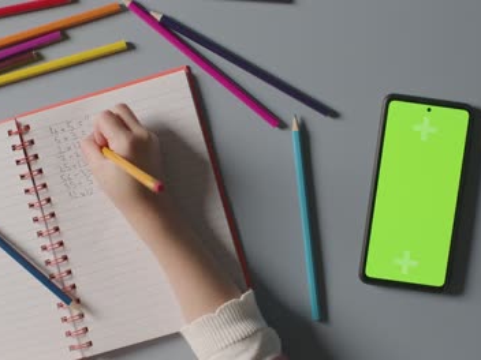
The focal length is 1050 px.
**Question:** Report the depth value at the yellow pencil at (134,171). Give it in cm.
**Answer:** 84.9

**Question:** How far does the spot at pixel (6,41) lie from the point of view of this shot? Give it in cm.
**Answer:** 91.6

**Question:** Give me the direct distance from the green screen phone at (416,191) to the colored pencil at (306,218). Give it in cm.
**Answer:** 9.9

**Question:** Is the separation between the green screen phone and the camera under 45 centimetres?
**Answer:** No

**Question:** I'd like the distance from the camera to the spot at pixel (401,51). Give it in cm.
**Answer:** 90.9

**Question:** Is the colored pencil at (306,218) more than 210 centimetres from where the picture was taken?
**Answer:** No

